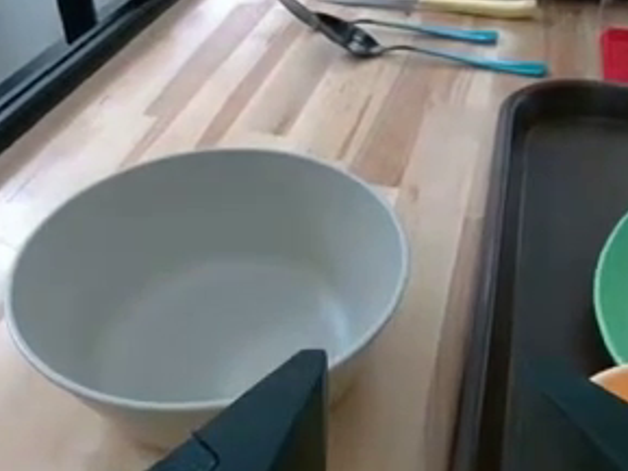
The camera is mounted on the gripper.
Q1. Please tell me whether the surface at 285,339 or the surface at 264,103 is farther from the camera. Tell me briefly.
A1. The surface at 264,103.

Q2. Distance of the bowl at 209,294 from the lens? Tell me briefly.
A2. Its depth is about 381 millimetres.

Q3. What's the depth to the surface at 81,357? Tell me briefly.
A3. That's 328 millimetres.

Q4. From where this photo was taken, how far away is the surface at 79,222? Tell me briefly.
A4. I'd estimate 346 millimetres.

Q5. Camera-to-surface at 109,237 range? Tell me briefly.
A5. About 359 millimetres.

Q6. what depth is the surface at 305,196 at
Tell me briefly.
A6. Approximately 369 millimetres.

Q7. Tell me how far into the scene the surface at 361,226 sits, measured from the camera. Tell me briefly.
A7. 345 millimetres from the camera.

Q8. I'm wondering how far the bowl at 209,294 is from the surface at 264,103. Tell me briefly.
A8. It comes to 220 millimetres.

